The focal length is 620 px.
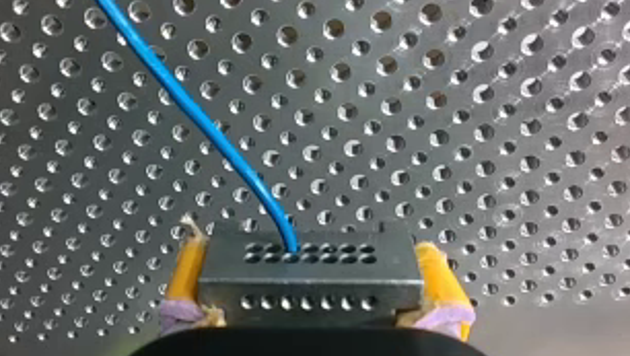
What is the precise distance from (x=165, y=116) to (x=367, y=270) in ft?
0.635

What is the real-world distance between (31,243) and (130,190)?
0.073 m

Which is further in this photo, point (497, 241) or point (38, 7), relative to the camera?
point (497, 241)

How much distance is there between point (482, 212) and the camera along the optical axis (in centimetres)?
31.1

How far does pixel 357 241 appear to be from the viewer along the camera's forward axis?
126 mm

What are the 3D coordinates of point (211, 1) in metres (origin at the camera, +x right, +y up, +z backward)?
(-0.043, 0.074, -0.257)

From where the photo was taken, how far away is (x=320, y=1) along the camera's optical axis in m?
0.254

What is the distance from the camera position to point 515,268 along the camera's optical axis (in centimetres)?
33.1

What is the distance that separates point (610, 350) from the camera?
14.31 inches

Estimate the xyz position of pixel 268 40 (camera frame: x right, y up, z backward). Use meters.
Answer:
(-0.020, 0.059, -0.265)

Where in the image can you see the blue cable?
(176,95)

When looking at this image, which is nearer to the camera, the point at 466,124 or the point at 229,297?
the point at 229,297

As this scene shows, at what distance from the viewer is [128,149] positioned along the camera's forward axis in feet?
0.988

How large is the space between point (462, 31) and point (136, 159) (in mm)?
165

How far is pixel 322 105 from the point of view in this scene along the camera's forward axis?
282 millimetres

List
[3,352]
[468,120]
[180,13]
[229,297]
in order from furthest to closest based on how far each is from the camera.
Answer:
[3,352], [468,120], [180,13], [229,297]

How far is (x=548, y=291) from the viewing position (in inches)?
13.35

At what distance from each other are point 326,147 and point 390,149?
3.0 cm

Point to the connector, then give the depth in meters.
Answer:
(307, 303), 0.121 meters
